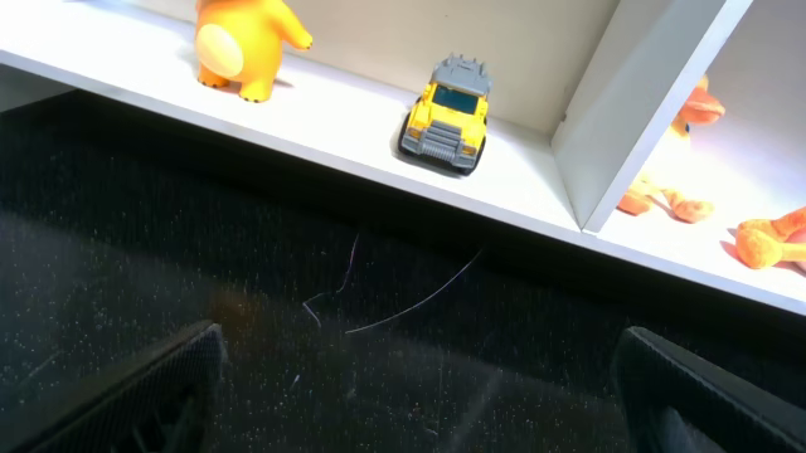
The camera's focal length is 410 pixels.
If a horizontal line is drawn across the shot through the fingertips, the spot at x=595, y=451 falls below it.
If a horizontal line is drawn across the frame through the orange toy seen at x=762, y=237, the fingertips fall below it.
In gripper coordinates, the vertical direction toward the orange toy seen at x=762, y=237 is down.
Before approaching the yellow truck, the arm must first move 21 millimetres right and 4 millimetres up.
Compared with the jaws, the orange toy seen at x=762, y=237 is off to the right.
